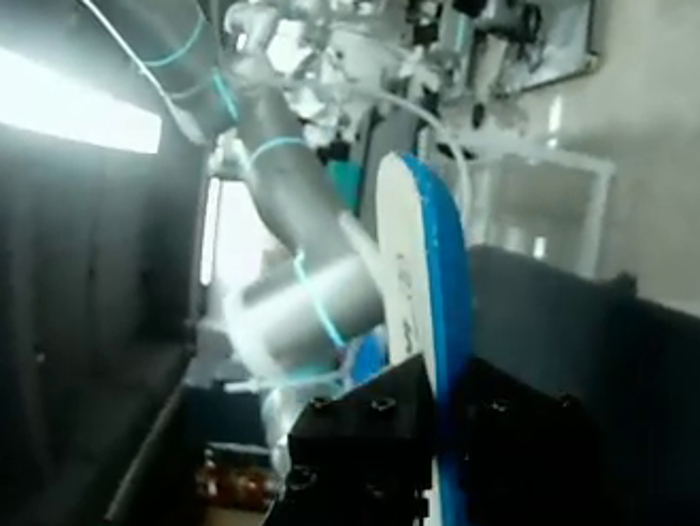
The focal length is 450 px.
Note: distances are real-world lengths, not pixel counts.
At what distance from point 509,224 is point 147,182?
354.3 centimetres

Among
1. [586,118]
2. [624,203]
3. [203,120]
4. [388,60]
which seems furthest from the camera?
[388,60]

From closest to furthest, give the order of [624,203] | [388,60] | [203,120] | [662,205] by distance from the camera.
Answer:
1. [203,120]
2. [662,205]
3. [624,203]
4. [388,60]

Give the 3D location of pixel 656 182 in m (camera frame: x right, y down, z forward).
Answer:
(0.916, -0.224, 1.114)

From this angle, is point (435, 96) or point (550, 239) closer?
point (550, 239)

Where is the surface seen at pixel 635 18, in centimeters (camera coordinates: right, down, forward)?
(97.4, -84.7, 116.8)

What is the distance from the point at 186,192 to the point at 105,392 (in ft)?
7.030

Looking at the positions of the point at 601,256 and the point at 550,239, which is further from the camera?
the point at 550,239

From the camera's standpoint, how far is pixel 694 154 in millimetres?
940

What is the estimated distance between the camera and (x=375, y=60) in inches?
162.43

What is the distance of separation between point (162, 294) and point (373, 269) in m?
4.789

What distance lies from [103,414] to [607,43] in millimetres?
4254

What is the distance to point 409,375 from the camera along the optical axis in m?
0.103

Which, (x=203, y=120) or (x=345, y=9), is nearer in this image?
(x=203, y=120)

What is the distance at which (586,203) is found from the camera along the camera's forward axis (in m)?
1.452

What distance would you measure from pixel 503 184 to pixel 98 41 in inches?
111.21

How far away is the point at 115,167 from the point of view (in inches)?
138.56

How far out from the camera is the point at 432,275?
0.101 meters

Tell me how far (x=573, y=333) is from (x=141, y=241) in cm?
452.6

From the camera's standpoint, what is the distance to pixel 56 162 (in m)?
2.642

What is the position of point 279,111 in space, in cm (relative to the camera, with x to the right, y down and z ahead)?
(-8.5, -16.9, 49.3)

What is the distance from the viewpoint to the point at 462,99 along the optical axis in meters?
2.891

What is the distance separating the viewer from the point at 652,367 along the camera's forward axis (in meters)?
0.277
